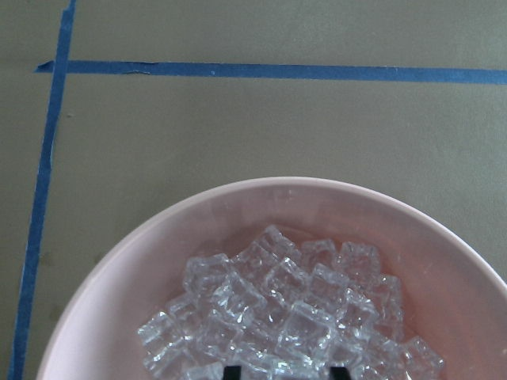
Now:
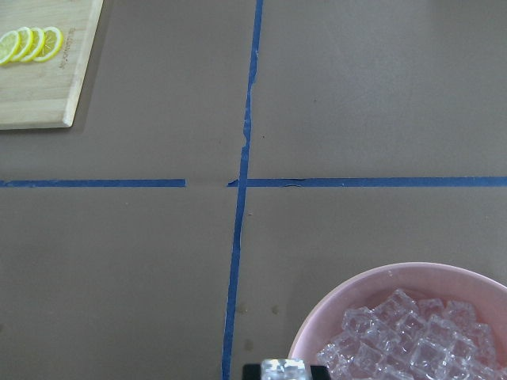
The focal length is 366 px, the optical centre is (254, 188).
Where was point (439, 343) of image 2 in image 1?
[323, 309]
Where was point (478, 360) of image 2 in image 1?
[377, 330]
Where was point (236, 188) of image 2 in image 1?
[50, 75]
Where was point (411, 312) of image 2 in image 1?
[286, 260]
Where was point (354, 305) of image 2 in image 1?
[204, 250]
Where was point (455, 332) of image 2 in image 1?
[348, 291]
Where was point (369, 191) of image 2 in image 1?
[250, 85]
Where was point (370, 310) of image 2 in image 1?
[228, 259]
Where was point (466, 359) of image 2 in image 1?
[361, 329]
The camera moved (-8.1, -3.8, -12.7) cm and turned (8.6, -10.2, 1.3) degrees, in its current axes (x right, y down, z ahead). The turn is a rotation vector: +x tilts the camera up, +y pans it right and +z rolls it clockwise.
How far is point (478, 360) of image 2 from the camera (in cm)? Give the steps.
Match in image 1: (377, 330)
Lens distortion: small
Corrected for the turn = (377, 330) rotated by (-8.6, 10.2, -1.3) degrees = (473, 410)
Shift in y = 410 − 360 = 50 px
Pixels from centre = 410 − 188 = 222 px
Depth = (focal length × move down − pixels from centre × move ahead) / shift = (366 × (-3.8) − 222 × (-12.7)) / 50 = (-1390.8 − (-2819.4)) / 50 = 1428.6 / 50 = 28.6 cm
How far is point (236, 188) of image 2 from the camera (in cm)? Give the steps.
Match in image 1: (50, 75)
Lens distortion: small
Corrected for the turn = (50, 75) rotated by (-8.6, 10.2, -1.3) degrees = (132, 143)
Shift in x = 132 − 236 = -104 px
Pixels from centre = 132 − 254 = -122 px
Depth = (focal length × move right − pixels from centre × move ahead) / shift = (366 × (-8.1) − (-122) × (-12.7)) / (-104) = (-2964.6 − 1549.4) / (-104) = -4514 / (-104) = 43.4 cm
